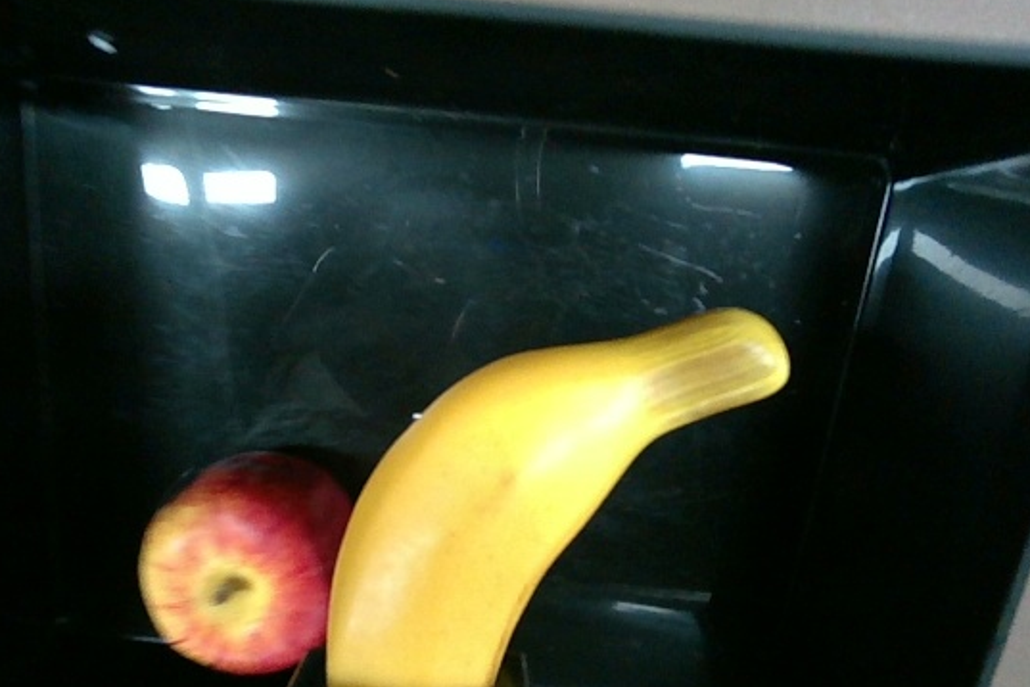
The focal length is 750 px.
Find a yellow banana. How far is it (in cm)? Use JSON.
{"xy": [495, 526], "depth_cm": 13.0}
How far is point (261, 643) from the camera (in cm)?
23.7
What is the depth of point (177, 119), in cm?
25.8
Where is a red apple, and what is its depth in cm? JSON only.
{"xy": [240, 559], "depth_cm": 23.2}
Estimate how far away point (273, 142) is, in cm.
25.7
